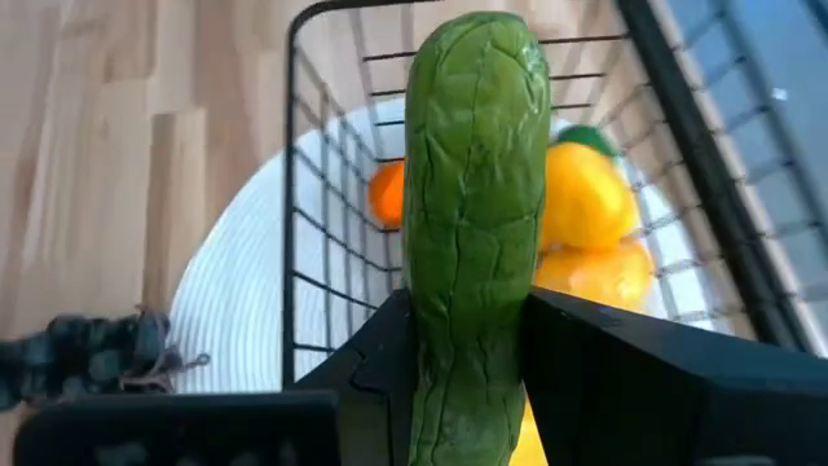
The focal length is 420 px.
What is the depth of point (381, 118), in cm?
33.8
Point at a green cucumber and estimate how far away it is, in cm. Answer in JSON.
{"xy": [472, 168], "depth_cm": 8.1}
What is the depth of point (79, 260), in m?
0.301
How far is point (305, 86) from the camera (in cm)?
35.1
